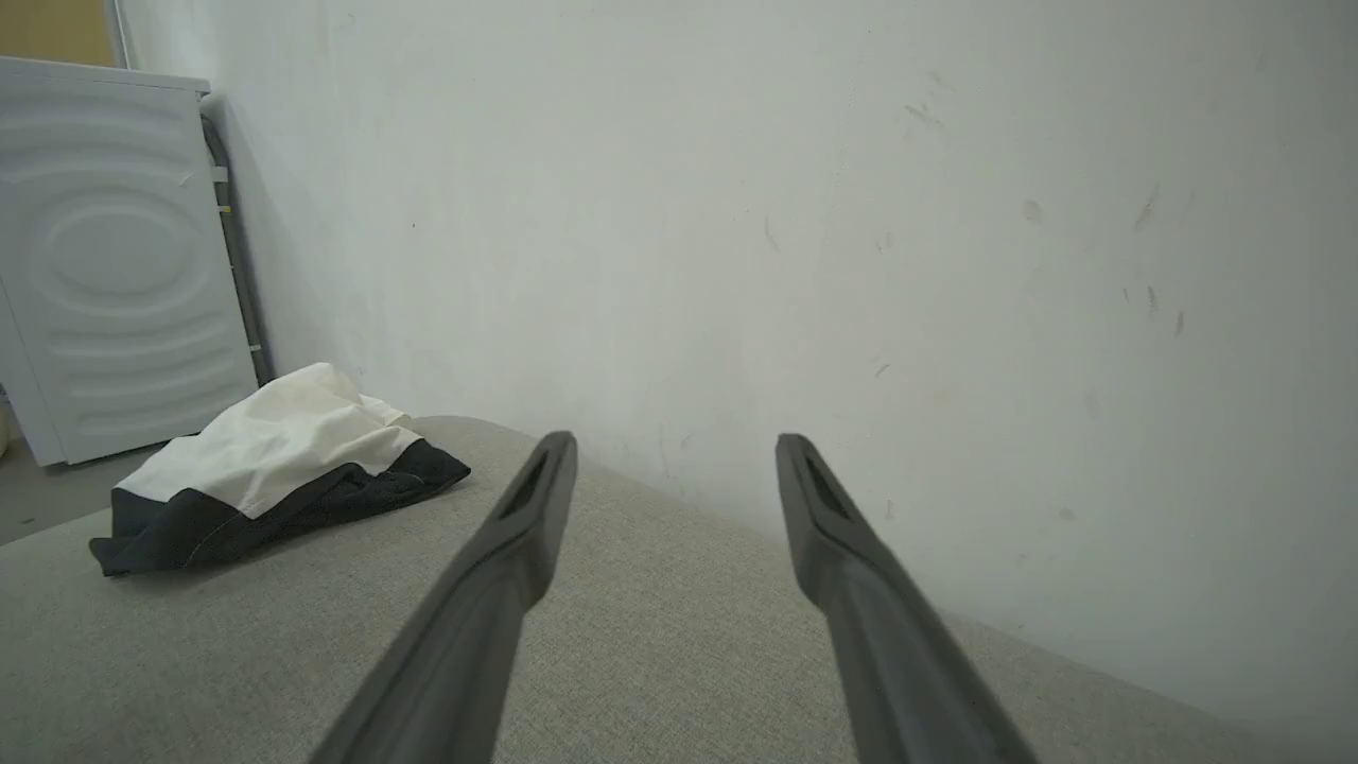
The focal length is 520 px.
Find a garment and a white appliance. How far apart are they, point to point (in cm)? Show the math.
Garment: at (276, 466), depth ≈ 34.3 cm
White appliance: at (107, 266), depth ≈ 113.4 cm
Gap across the image ≈ 108.0 cm
Depth gap = 113.4 − 34.3 = 79.1 cm
Straight-line distance = √(gap across the image² + depth gap²) = √(108.0² + 79.1²) = 133.9 cm
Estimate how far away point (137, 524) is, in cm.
32.5
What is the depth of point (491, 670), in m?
0.067
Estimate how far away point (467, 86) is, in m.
0.667
